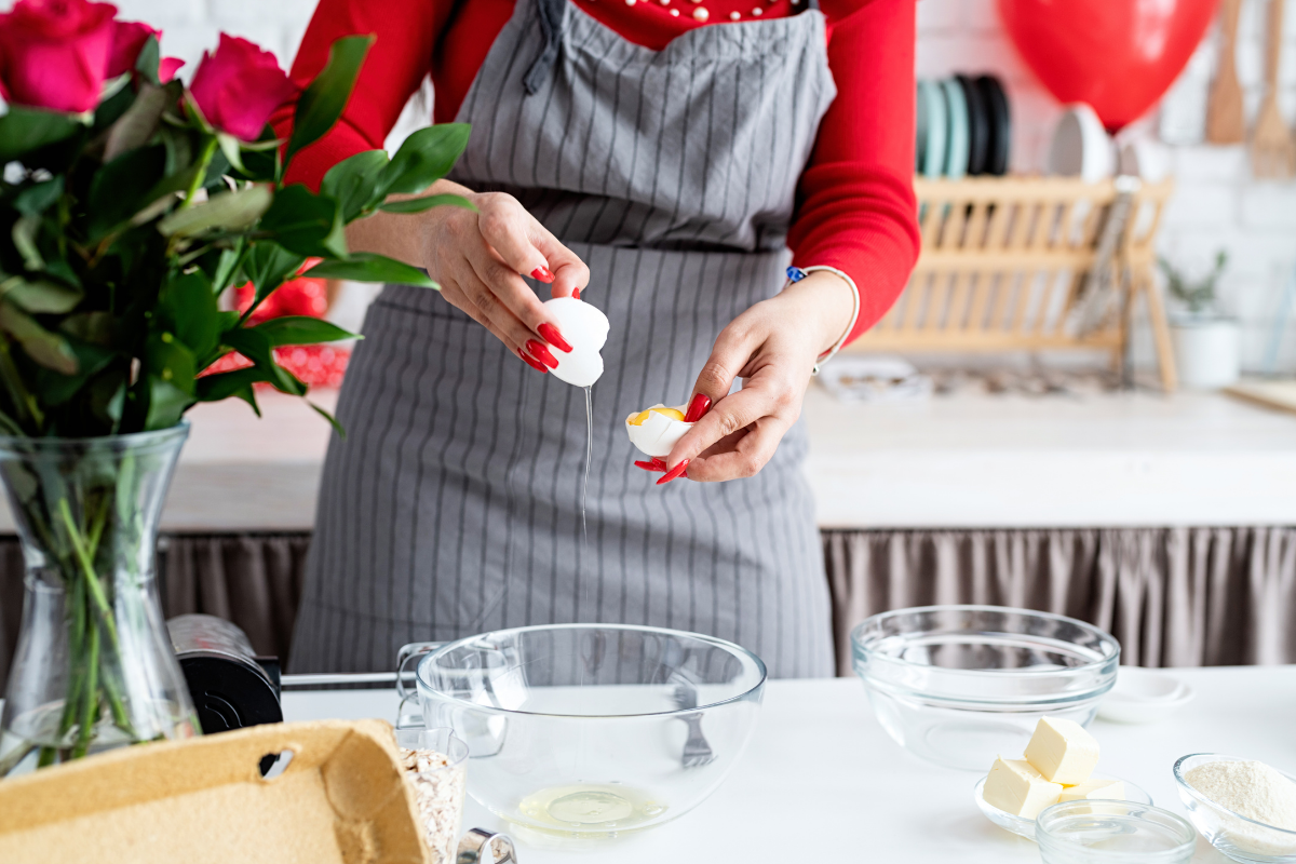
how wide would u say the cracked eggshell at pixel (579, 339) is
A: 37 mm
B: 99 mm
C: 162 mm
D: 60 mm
A
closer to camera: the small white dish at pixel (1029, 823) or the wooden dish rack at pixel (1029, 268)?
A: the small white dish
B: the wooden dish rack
A
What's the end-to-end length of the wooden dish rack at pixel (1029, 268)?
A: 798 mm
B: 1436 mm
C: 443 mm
C
